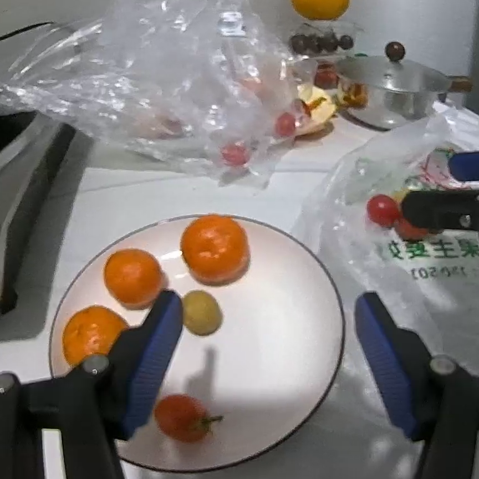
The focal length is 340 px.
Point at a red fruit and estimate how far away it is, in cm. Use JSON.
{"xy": [383, 211], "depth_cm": 25.8}
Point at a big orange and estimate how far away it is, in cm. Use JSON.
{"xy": [214, 241], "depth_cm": 21.1}
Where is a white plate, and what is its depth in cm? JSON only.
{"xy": [266, 368], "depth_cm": 17.9}
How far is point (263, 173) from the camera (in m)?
0.34
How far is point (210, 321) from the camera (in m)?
0.19
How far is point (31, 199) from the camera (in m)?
0.27
